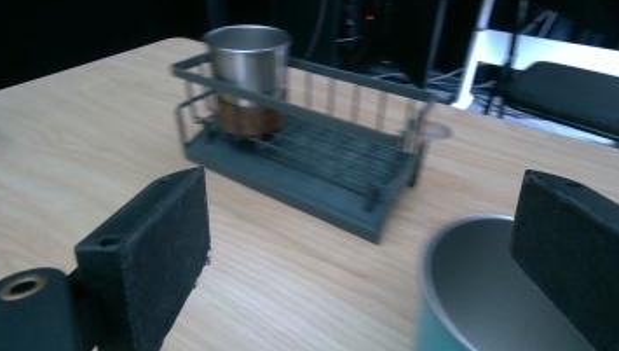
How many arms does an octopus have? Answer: An octopus has eight arms.
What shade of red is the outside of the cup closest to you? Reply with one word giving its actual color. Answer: Teal
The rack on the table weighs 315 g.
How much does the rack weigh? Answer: The rack weighs 315 g.
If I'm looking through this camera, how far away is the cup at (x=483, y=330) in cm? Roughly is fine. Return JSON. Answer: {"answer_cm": 20}
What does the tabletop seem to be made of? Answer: It seems to be made of wood.
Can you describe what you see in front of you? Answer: I see a light wooden table with a dark wire rack holding a shiny metal cup, a teal cup close to my gripper, and a dark background with cables.
